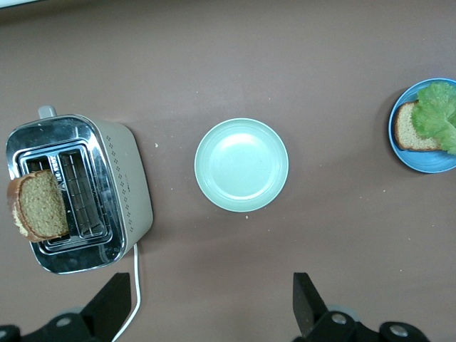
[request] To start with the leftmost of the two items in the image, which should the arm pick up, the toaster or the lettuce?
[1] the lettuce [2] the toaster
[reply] 2
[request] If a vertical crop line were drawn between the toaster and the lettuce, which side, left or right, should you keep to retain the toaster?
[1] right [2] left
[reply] 2
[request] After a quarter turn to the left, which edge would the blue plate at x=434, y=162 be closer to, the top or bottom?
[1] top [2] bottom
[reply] 1
